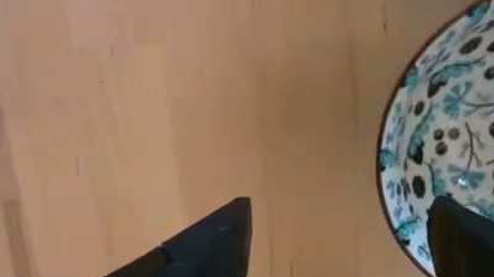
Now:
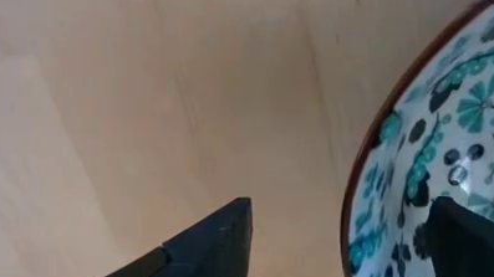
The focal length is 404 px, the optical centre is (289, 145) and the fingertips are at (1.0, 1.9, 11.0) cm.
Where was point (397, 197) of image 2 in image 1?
[404, 152]
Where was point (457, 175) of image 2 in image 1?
[441, 148]
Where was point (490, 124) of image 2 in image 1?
[464, 115]
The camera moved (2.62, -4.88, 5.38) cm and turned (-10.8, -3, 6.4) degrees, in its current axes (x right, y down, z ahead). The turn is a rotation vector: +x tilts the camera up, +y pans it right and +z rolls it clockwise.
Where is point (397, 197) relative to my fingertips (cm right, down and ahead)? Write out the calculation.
In image 1: (404, 152)
Lens distortion: small
Without the rotation = (404, 152) rotated by (10.8, 3, -6.4) degrees = (425, 60)
Parallax in y = 60 - 197 = -137 px
Pixels from centre = 60 - 145 = -85 px
Depth = (focal length * move down - pixels from centre * move ahead) / parallax = (404 * (-4.88) - (-85) * 5.38) / (-137) = (-1971.52 - (-457.3)) / (-137) = -1514.22 / (-137) = 11.1 cm
Right of the camera = (x - centre x) * depth / focal length = (397 - 289) * 11.1 / 404 = 3.0 cm
Down from the camera = (y - centre y) * depth / focal length = (197 - 145) * 11.1 / 404 = 1.4 cm
From the fingertips = (right, down, depth) - fingertips = (3.0, 1.4, 11.1) - (1.0, 1.9, 11.0) = (2.0, -0.5, 0.1) cm
Between the fingers? yes
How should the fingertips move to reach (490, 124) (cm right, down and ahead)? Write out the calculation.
In image 1: (464, 115)
Lens distortion: small
Without the rotation = (464, 115) rotated by (10.8, 3, -6.4) degrees = (488, 13)
Parallax in y = 13 - 124 = -111 px
Pixels from centre = 13 - 145 = -132 px
Depth = (focal length * move down - pixels from centre * move ahead) / parallax = (404 * (-4.88) - (-132) * 5.38) / (-111) = (-1971.52 - (-710.16)) / (-111) = -1261.36 / (-111) = 11.4 cm
Right of the camera = (x - centre x) * depth / focal length = (490 - 289) * 11.4 / 404 = 5.7 cm
Down from the camera = (y - centre y) * depth / focal length = (124 - 145) * 11.4 / 404 = -0.6 cm
From the fingertips = (right, down, depth) - fingertips = (5.7, -0.6, 11.4) - (1.0, 1.9, 11.0) = (4.7, -2.5, 0.4) cm
Between the fingers? no
